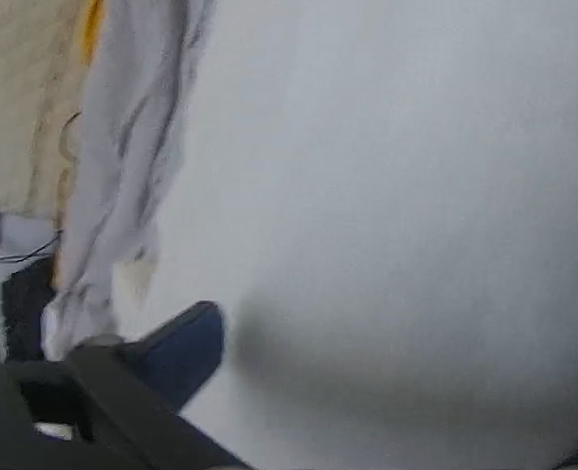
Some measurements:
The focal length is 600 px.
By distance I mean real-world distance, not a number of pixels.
Distance from the spot at pixel column 77, row 224 to the spot at pixel column 25, row 130? Round it.
That's roughly 0.38 metres.
How far does the camera sit from the spot at pixel column 91, row 369? Round it.
Somewhere near 0.09 metres.
Could you tell me how far apart the spot at pixel column 11, row 66 and the spot at pixel column 189, row 47 really are? Round it.
About 0.55 metres, straight-line.
Tell me whether the spot at pixel column 189, row 47 is closer to the camera than the spot at pixel column 11, row 66.
Yep.
How do the spot at pixel column 25, row 130 and the spot at pixel column 176, row 72 compare, which is closer to the camera?
The spot at pixel column 176, row 72, I think.
Quick one: the spot at pixel column 77, row 224 nearer the lens than the spot at pixel column 107, row 36?
Nope.
Give me the direct distance from the spot at pixel column 107, row 36 to the spot at pixel column 91, row 369. Round it.
Roughly 0.67 metres.
